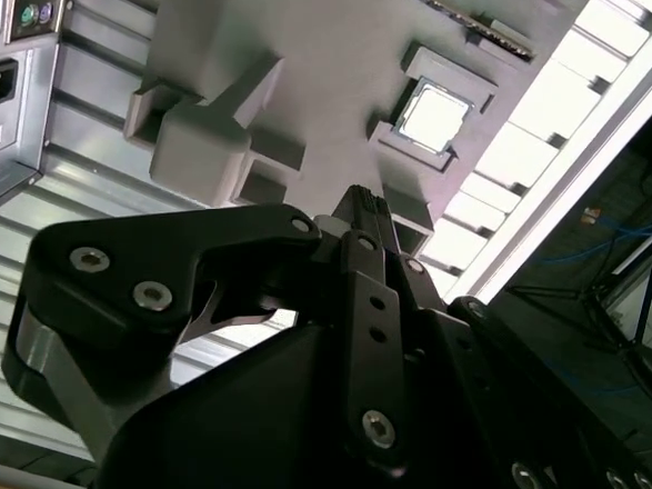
- measured depth of point (503, 80): 26.3 cm
- dist point (268, 23) to point (605, 357): 168.7 cm
- d(point (604, 371), point (503, 80)): 165.2 cm
- depth order point (96, 300) vs point (627, 385) - farther: Point (627, 385)
- farther from viewpoint point (551, 36) vs point (605, 357): Point (605, 357)
- d_depth(point (604, 371), point (268, 23)): 129.1 cm
- real distance point (96, 300) to point (627, 385): 195.8 cm
